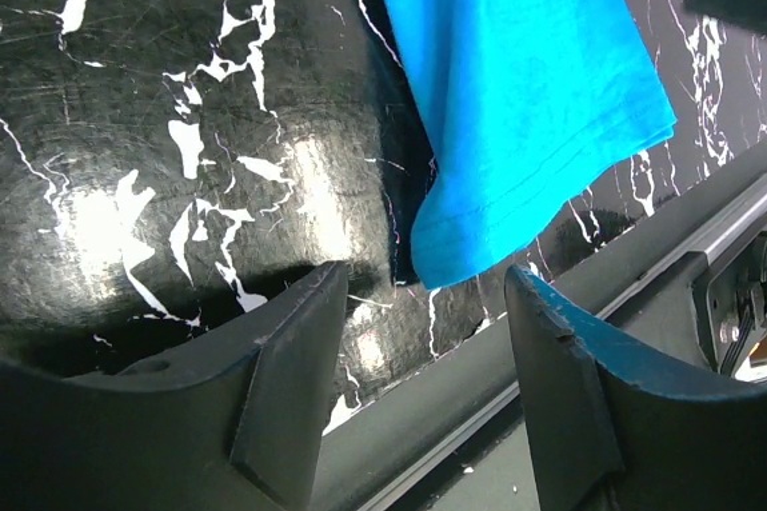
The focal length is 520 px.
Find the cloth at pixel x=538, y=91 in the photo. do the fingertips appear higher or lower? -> Lower.
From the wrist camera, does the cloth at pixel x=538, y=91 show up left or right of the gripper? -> Right.
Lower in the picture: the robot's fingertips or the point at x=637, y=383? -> The point at x=637, y=383.
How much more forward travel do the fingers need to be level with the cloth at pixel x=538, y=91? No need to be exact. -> 9 cm.
